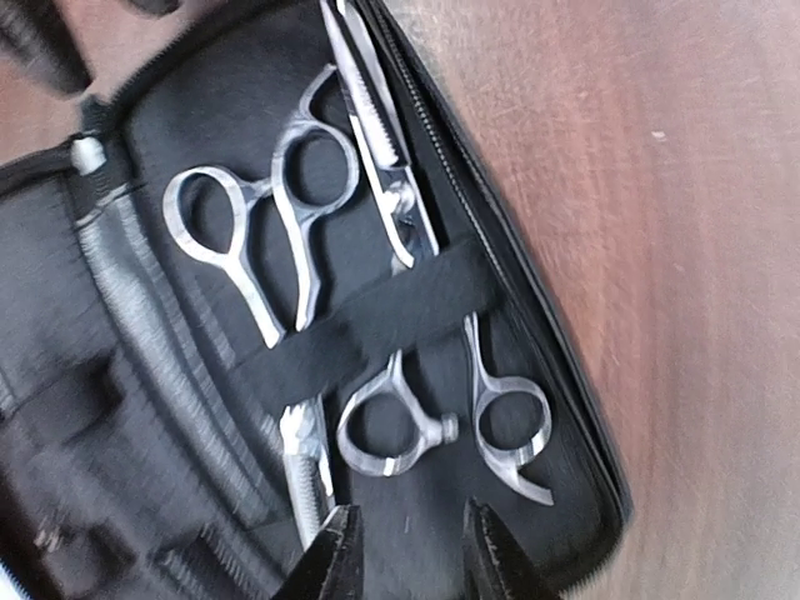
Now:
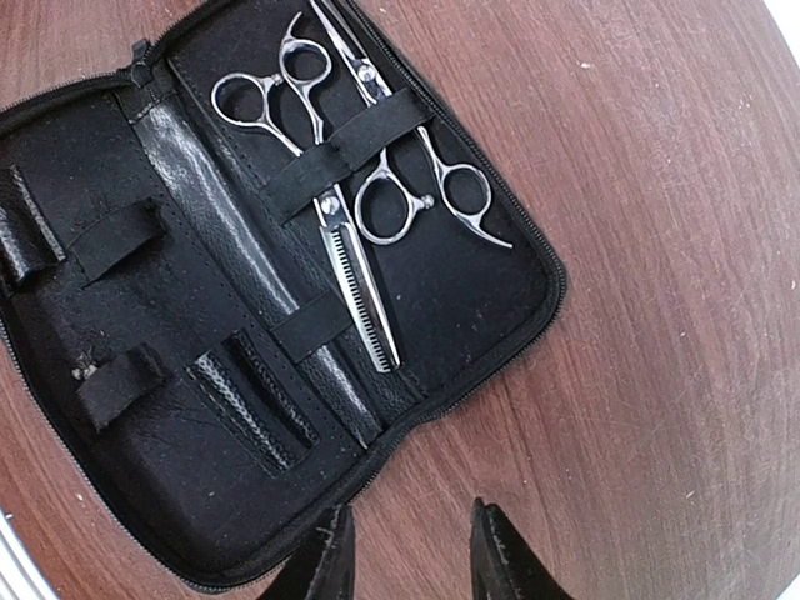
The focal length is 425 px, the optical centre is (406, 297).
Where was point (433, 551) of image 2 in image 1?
out of view
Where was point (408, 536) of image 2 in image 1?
out of view
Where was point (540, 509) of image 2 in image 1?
out of view
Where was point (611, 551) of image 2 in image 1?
out of view
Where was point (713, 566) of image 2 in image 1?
out of view
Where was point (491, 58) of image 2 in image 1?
[764, 252]
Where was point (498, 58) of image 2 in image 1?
[770, 253]
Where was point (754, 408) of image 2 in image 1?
out of view
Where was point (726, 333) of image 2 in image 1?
out of view
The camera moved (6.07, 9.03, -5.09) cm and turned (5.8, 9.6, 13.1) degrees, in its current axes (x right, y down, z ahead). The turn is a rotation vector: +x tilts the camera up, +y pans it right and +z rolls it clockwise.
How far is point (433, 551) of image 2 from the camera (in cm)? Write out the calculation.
Same point in image 1: out of view, so can't triangulate
Depth ≈ 18.3 cm
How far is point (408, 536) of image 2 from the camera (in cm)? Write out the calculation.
Same point in image 1: out of view, so can't triangulate
Depth ≈ 18.1 cm
